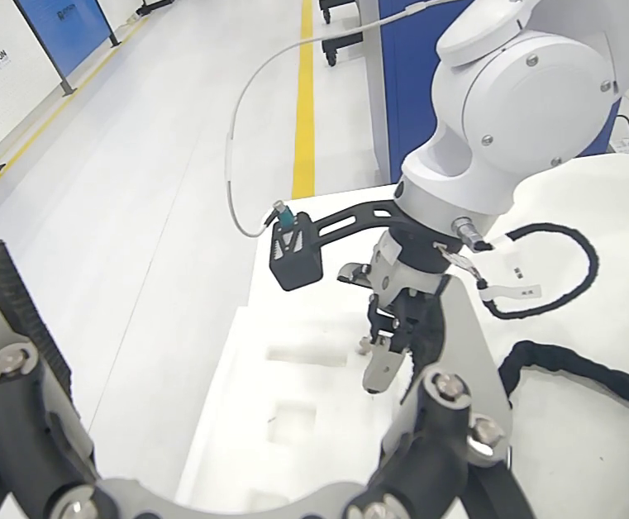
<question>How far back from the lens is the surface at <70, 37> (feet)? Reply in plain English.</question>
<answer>Somewhere near 12.0 feet.</answer>
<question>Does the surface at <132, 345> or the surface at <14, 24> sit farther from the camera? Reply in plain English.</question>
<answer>The surface at <14, 24> is farther.</answer>
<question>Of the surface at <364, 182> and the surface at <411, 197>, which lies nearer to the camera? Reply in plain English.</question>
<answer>The surface at <411, 197> is in front.</answer>
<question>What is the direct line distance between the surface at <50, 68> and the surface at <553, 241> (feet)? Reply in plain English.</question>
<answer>14.3 feet or so.</answer>
